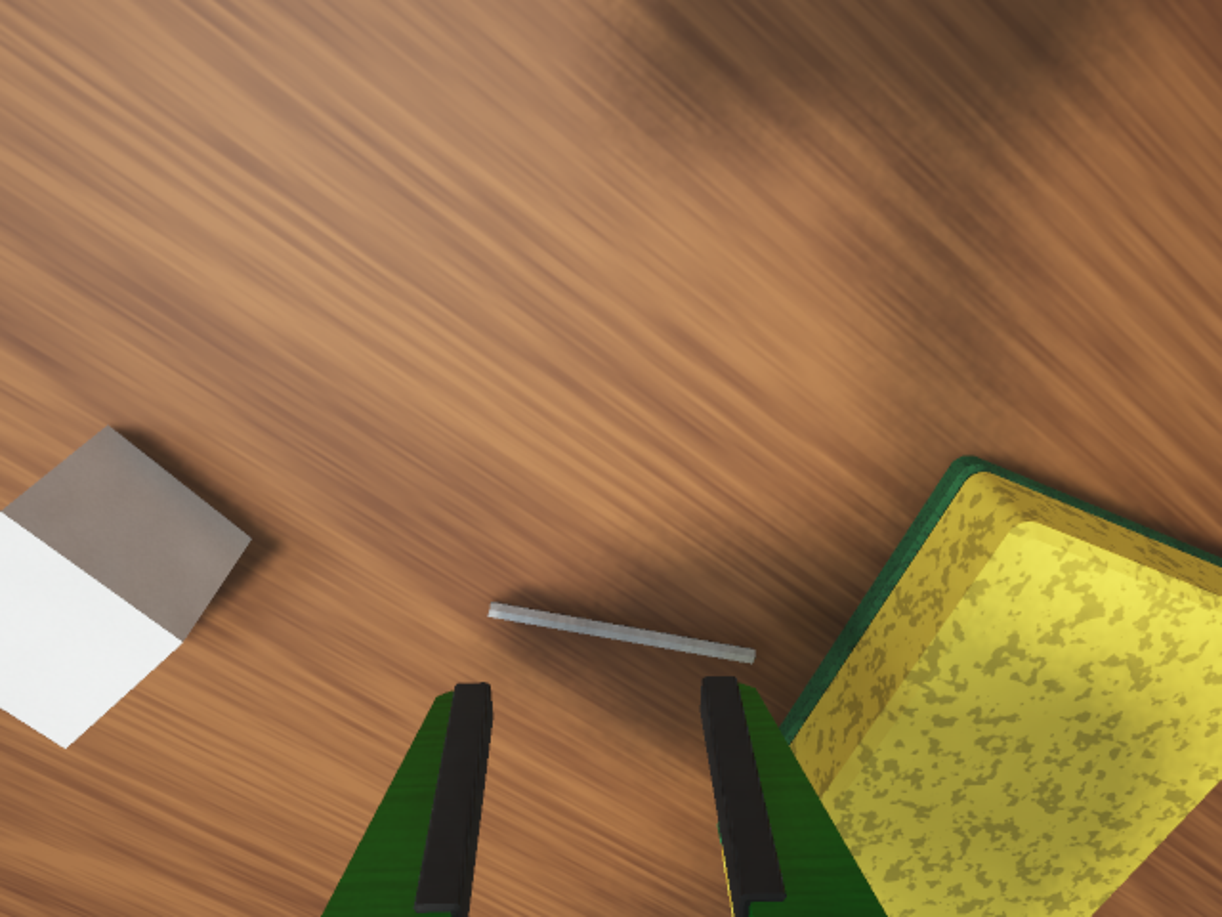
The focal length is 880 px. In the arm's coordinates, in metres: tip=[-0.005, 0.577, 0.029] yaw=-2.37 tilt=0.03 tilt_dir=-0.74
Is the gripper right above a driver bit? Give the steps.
Driver bit: pixel (621, 633)
Where the gripper would land: (594, 595)
Error right in the picture ~ 0.004 m
Error up in the picture ~ -0.007 m
Picture right, in the arm's axes = (cos(yaw), sin(yaw)) = (cos(-2.37), sin(-2.37)) = (-0.717, -0.697)
Picture up, in the arm's axes = (-sin(yaw), cos(yaw)) = (0.697, -0.717)
Move = error right * picture right + error up * picture up = 0.004 * (-0.717, -0.697) + (-0.007) * (0.697, -0.717) = (-0.008, 0.002) m
Target = tip + move = (-0.005, 0.577) + (-0.008, 0.002) = (-0.013, 0.579) m
Length of the move = sqrt((-0.008)**2 + 0.002**2) = 0.008 m
Lined up (within 0.02 m)? 0.008 < 0.02, so yes
